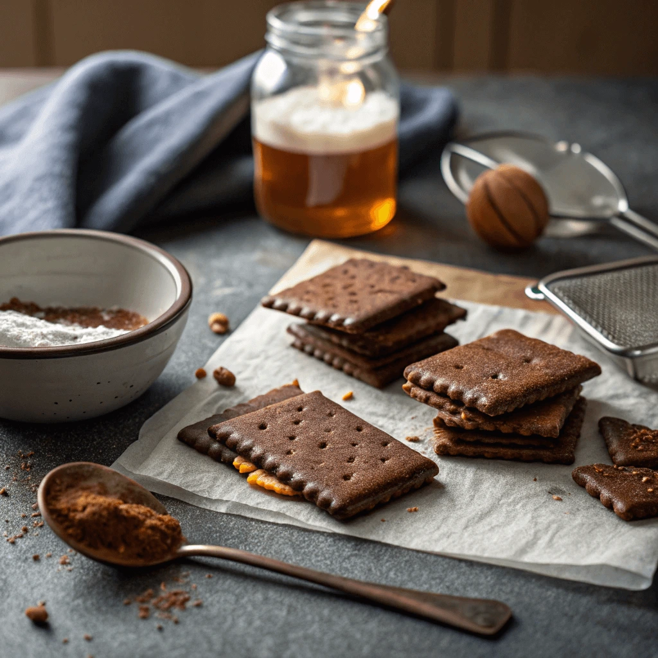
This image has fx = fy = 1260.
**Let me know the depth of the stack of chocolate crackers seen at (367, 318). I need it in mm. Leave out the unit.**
511

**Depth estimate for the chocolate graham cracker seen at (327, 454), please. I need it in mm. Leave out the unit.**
457

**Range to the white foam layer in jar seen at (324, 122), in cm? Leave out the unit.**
60.9

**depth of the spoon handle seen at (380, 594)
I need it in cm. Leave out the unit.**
40.3

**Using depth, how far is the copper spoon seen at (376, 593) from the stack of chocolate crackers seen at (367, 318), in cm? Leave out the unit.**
14.0

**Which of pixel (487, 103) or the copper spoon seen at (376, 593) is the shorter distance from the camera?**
copper spoon seen at (376, 593)

